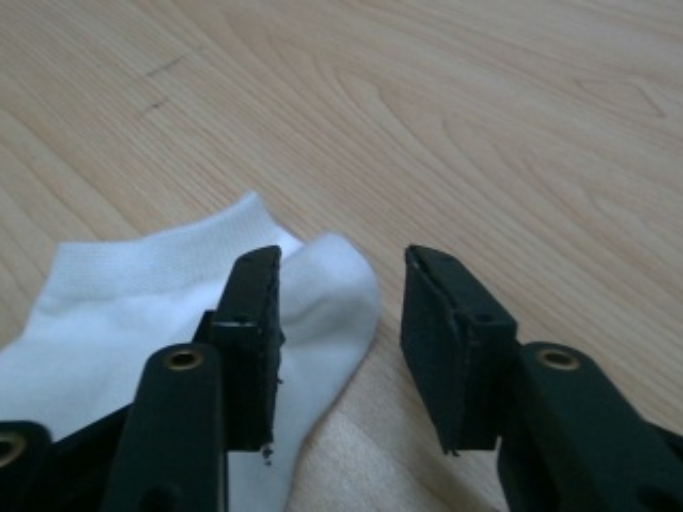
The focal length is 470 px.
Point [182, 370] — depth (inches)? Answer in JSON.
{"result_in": 2.4}
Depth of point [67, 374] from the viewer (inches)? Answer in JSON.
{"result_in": 3.7}
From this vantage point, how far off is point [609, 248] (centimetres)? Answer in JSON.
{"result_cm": 13.6}
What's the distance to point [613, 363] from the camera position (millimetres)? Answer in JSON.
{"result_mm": 117}
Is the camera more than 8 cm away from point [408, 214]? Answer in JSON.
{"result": true}
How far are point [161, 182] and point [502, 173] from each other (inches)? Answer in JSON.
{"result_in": 4.5}
